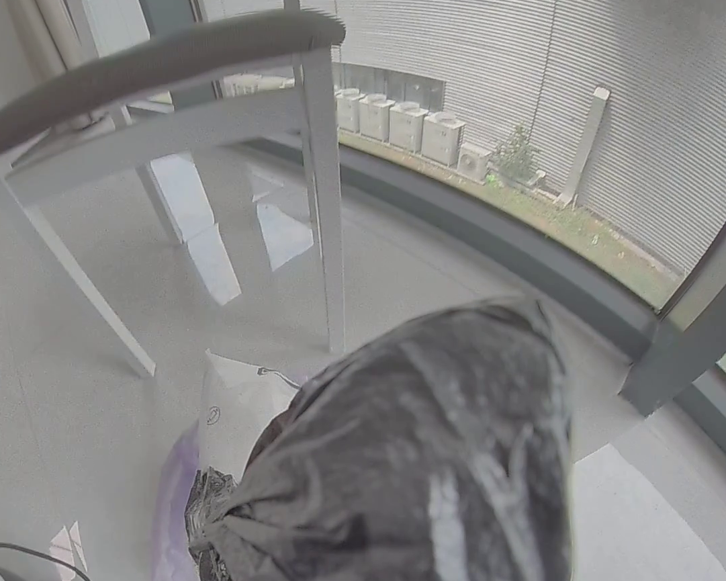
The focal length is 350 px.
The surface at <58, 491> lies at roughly 34.2 centimetres from the camera.
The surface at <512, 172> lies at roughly 67.3 centimetres from the camera.
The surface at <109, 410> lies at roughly 45.0 centimetres from the camera.
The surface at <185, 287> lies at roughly 64.8 centimetres from the camera.
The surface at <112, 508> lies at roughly 33.8 centimetres from the camera.
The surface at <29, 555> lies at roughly 26.2 centimetres from the camera.
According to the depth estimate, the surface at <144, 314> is 59.9 centimetres from the camera.
